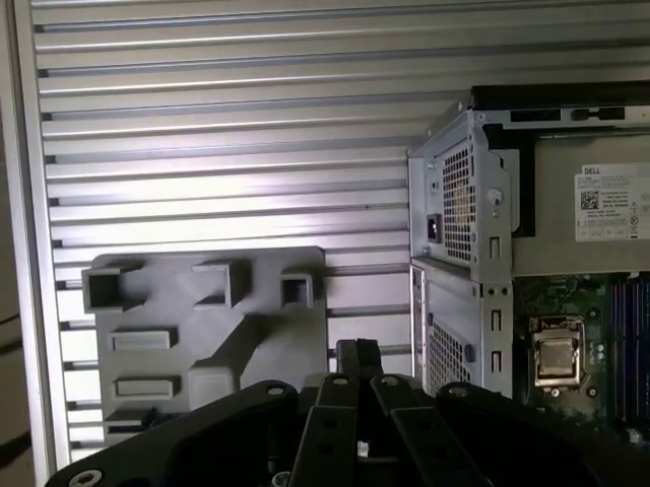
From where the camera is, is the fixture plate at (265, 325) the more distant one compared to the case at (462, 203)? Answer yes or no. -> Yes
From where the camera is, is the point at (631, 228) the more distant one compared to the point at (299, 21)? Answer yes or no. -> No
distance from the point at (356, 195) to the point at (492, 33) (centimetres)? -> 19.0 centimeters
